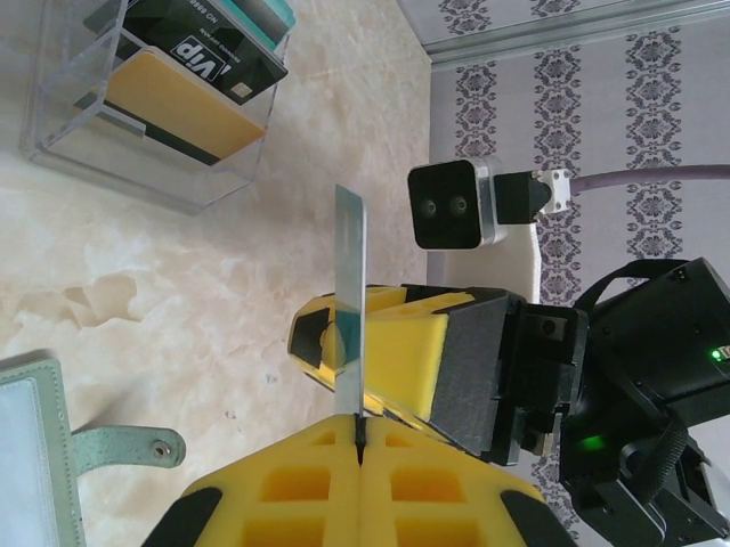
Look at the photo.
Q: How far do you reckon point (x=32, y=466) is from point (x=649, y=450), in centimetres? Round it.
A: 30 cm
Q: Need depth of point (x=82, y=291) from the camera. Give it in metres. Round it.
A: 0.22 m
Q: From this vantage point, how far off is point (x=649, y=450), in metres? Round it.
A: 0.23 m
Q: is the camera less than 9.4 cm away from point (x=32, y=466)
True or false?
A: false
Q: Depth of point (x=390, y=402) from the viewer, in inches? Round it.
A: 6 in
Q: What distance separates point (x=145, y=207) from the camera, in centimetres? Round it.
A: 25 cm
